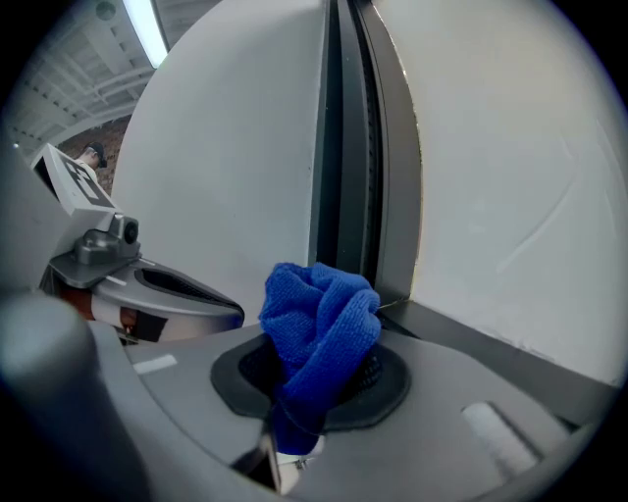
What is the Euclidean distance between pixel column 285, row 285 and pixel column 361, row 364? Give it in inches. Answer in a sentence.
From pixel column 285, row 285 to pixel column 361, row 364 it is 2.3 inches.

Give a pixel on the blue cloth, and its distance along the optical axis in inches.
column 321, row 319, 2.8 inches

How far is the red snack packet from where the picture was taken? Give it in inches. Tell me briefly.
This photo doesn't show any red snack packet.

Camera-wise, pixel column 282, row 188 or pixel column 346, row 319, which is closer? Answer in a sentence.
Looking at pixel column 282, row 188 and pixel column 346, row 319, the camera sits closer to pixel column 346, row 319.

